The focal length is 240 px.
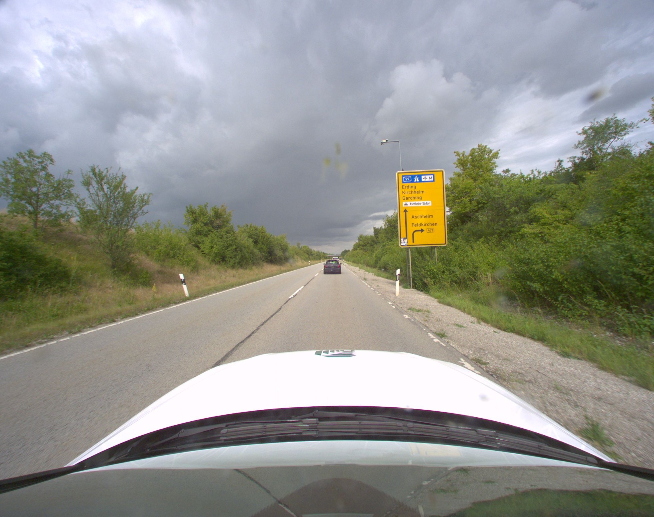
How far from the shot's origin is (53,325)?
6.14m

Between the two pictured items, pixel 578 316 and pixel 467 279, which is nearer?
pixel 578 316

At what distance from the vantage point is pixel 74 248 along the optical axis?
38.8 ft

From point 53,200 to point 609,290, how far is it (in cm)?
1890

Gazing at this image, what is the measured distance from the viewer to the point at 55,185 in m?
11.0

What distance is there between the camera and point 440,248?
15650 mm

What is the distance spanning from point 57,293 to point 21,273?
43.0 inches

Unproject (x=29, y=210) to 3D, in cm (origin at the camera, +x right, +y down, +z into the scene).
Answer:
(-1300, -196, 1052)

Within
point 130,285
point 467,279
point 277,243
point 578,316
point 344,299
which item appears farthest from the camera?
point 277,243

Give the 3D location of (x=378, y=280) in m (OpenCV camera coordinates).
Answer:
(3.48, 1.69, 18.27)

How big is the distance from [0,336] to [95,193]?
314 inches

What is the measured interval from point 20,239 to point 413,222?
48.7ft

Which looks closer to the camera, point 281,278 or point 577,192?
point 577,192

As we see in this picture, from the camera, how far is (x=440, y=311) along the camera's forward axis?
7.07 metres

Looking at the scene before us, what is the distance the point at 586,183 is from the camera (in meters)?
9.62

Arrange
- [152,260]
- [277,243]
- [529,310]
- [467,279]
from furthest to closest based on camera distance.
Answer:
1. [277,243]
2. [152,260]
3. [467,279]
4. [529,310]

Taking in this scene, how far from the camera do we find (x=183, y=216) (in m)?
24.3

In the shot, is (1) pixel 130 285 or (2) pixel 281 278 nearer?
(1) pixel 130 285

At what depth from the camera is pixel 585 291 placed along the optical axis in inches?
219

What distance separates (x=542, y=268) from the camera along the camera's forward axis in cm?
618

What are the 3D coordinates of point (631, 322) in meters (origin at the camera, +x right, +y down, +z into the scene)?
(5.55, 1.20, 4.53)

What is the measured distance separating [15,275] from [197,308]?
5.90 meters

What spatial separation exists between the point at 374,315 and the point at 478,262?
6465 mm
